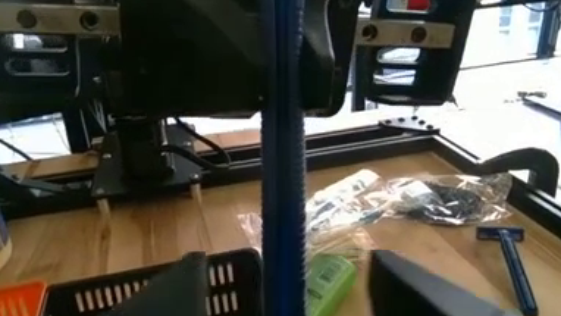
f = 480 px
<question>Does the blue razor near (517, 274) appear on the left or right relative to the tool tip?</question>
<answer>right</answer>
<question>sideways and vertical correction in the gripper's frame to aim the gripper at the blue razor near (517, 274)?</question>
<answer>right: 0.20 m, then down: 0.14 m</answer>
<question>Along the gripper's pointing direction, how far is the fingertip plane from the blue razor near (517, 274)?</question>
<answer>0.23 m</answer>
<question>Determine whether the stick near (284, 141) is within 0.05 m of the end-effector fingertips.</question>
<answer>yes</answer>
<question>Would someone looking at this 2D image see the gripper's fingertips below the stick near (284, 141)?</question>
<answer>yes</answer>
